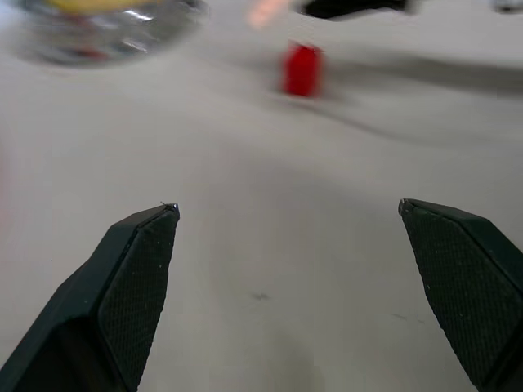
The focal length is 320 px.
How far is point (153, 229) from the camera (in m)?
0.081
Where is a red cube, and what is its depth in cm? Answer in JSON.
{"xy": [302, 69], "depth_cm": 27.8}
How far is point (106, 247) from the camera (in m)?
0.069
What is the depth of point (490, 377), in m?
0.064
